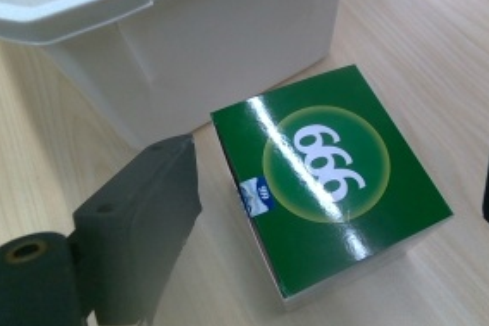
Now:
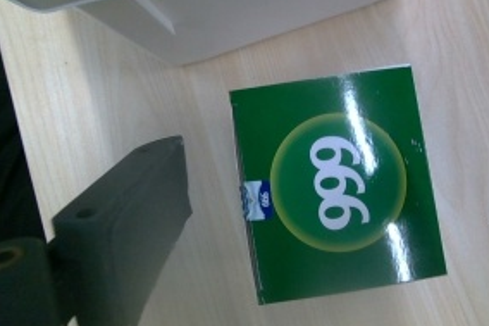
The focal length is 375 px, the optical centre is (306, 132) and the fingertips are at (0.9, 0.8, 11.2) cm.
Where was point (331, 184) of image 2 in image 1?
[321, 163]
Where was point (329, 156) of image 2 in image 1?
[312, 141]
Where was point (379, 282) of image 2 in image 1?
[394, 240]
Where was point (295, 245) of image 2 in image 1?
[303, 226]
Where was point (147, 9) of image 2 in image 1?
[130, 48]
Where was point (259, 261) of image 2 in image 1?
[269, 254]
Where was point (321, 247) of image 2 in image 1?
[329, 220]
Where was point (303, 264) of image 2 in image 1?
[316, 242]
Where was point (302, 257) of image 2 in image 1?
[312, 236]
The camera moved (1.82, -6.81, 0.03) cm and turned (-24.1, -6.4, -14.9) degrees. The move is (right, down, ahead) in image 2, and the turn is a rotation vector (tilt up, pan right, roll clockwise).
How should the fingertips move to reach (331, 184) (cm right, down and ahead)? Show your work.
Match in image 1: (321, 163)
Lens distortion: small
Without the rotation = (321, 163) rotated by (24.1, 6.4, 14.9) degrees = (378, 10)
Disparity in y = 10 - 184 = -174 px
Pixels from centre = 10 - 132 = -122 px
Depth = (focal length * move down - pixels from centre * move ahead) / disparity = (375 * (-6.81) - (-122) * 0.03) / (-174) = (-2553.75 - (-3.66)) / (-174) = -2550.09 / (-174) = 14.7 cm
Right of the camera = (x - centre x) * depth / focal length = (331 - 306) * 14.7 / 375 = 1.0 cm
Down from the camera = (y - centre y) * depth / focal length = (184 - 132) * 14.7 / 375 = 2.0 cm
Offset = (right, down, depth) - fingertips = (1.0, 2.0, 14.7) - (0.9, 0.8, 11.2) = (0.1, 1.2, 3.5) cm
Between the fingers? no
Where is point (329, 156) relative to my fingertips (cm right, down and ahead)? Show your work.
Match in image 1: (312, 141)
Lens distortion: small
Without the rotation = (312, 141) rotated by (24.1, 6.4, 14.9) degrees = (376, -17)
Disparity in y = -17 - 156 = -173 px
Pixels from centre = -17 - 132 = -149 px
Depth = (focal length * move down - pixels from centre * move ahead) / disparity = (375 * (-6.81) - (-149) * 0.03) / (-173) = (-2553.75 - (-4.47)) / (-173) = -2549.28 / (-173) = 14.7 cm
Right of the camera = (x - centre x) * depth / focal length = (329 - 306) * 14.7 / 375 = 0.9 cm
Down from the camera = (y - centre y) * depth / focal length = (156 - 132) * 14.7 / 375 = 0.9 cm
Offset = (right, down, depth) - fingertips = (0.9, 0.9, 14.7) - (0.9, 0.8, 11.2) = (0.0, 0.1, 3.5) cm
Between the fingers? no
